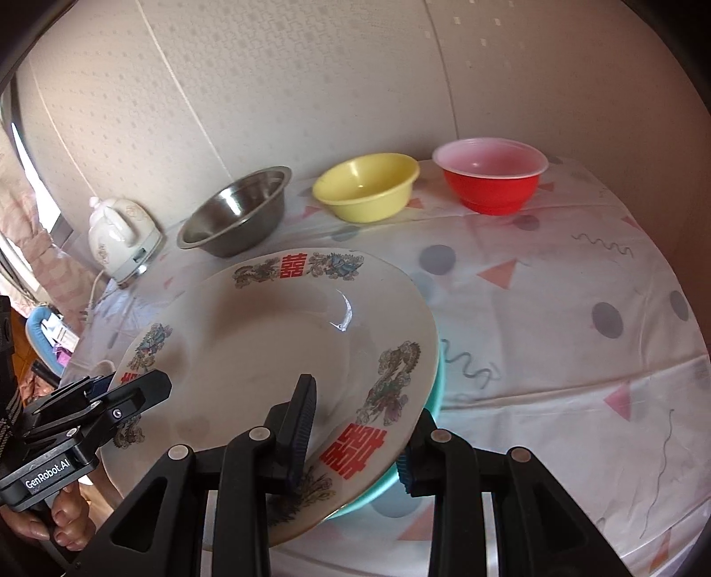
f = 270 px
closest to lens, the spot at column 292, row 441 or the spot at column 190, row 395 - The spot at column 292, row 441
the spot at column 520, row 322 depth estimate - 15.7 centimetres
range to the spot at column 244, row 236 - 28.5 centimetres
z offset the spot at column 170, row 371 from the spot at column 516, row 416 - 2.8 centimetres
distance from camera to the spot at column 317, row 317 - 16.3 centimetres
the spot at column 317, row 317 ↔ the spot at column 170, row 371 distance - 10.8 centimetres
